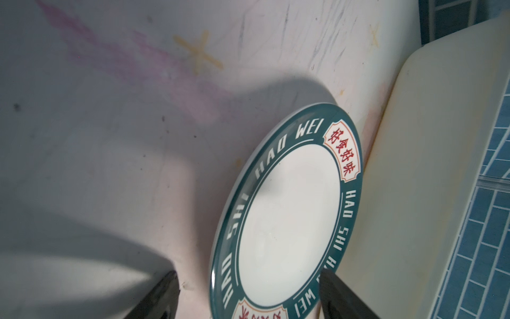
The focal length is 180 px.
> Estimate depth: the teal-rimmed lettered white plate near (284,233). Report lengths in meters. Number only.
0.145
> In image terms, is the teal-rimmed lettered white plate left of the end effector? True or false?
False
